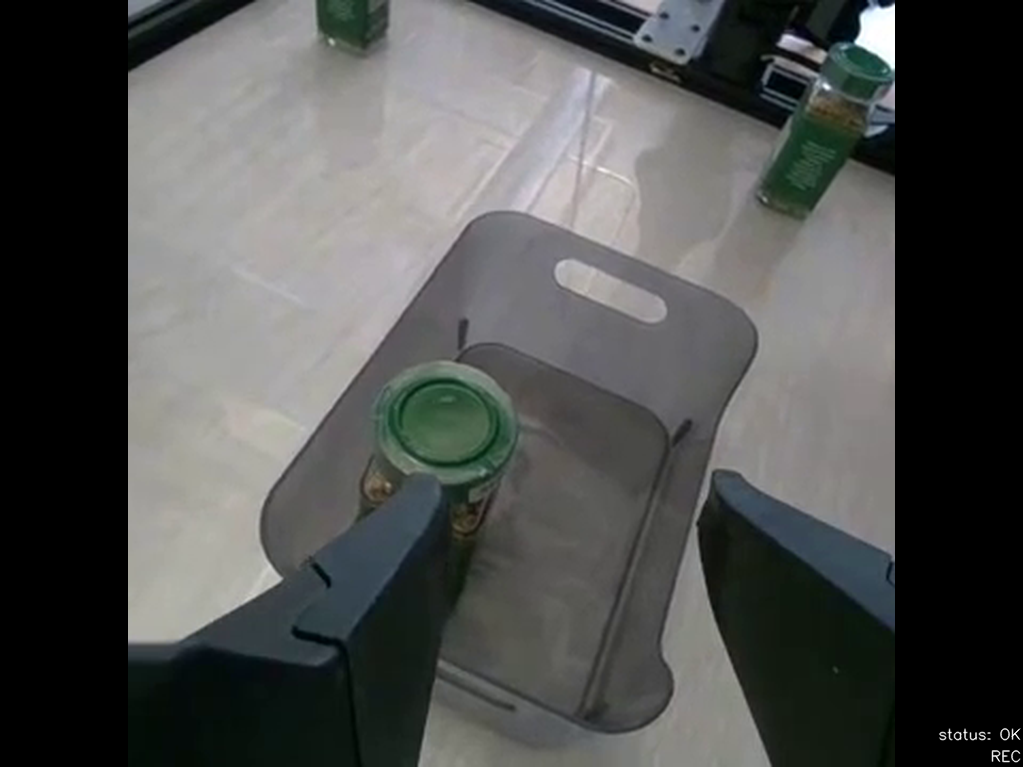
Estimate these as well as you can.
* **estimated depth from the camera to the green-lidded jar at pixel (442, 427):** 21 centimeters
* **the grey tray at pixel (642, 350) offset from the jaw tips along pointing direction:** 23 centimeters
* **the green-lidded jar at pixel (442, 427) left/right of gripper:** left
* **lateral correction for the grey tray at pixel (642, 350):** right by 6 centimeters
